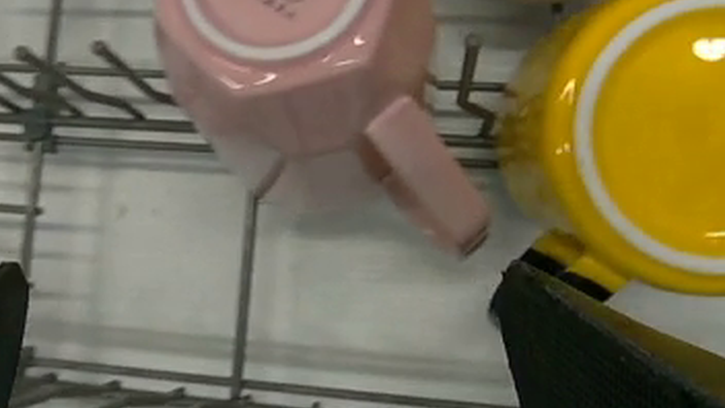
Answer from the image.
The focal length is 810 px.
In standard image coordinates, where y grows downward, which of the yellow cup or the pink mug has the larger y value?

The yellow cup

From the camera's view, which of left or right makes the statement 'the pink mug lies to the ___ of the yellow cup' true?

Left

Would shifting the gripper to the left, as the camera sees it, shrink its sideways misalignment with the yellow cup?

No

